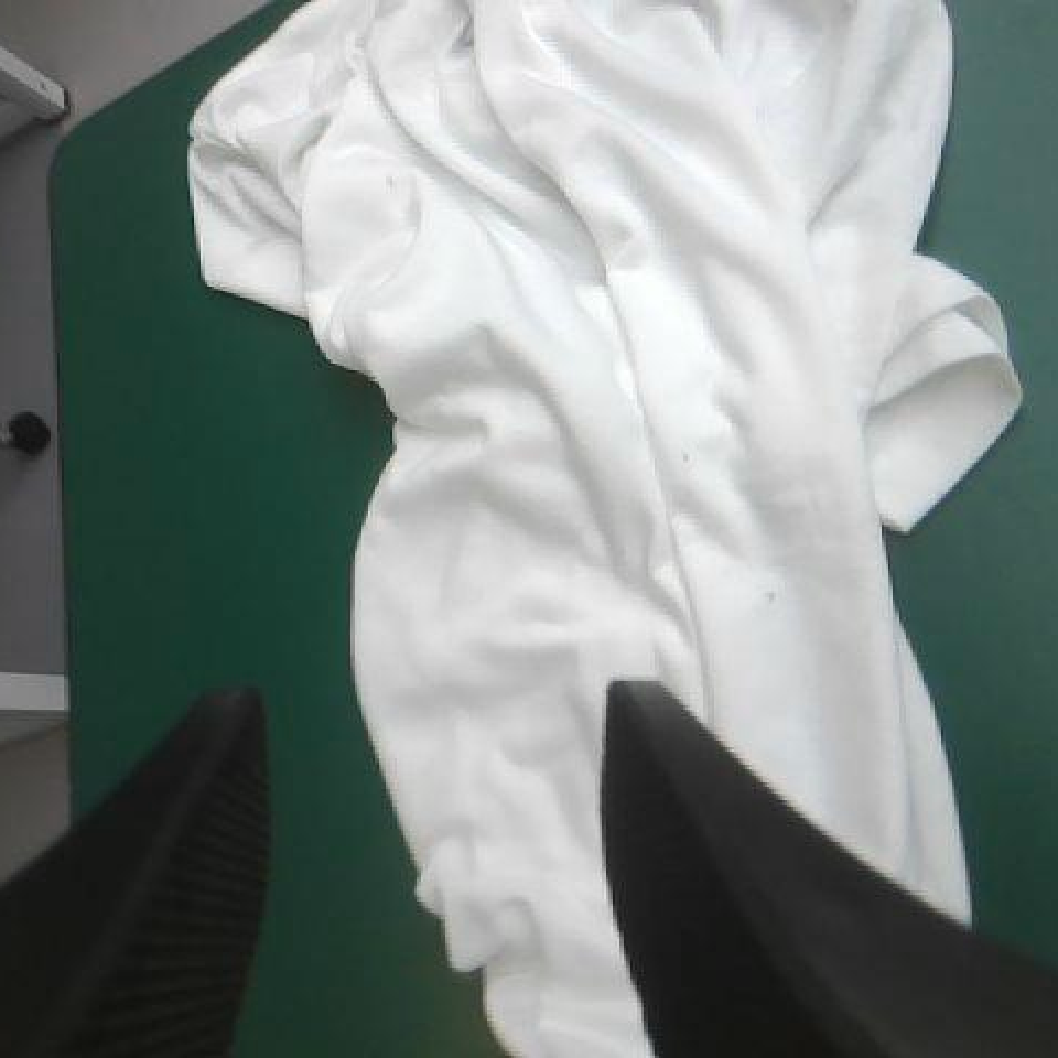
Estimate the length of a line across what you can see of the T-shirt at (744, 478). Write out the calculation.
Physical size ≈ 23.7 cm
Opposite edges: (356, 552), (1001, 430)
Apparent size = √((1001 − 356)² + (552 − 430)²) = 656 px
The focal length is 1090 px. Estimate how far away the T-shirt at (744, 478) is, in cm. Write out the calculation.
Distance = focal length × physical size ÷ apparent size = 1090 × 23.7 ÷ 656 = 39.4 cm
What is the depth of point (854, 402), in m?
0.36
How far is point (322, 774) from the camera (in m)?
0.44
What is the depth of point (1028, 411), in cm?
34.2
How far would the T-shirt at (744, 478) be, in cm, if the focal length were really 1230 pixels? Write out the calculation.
Distance = focal length × physical size ÷ apparent size = 1230 × 23.7 ÷ 656 = 44.4 cm
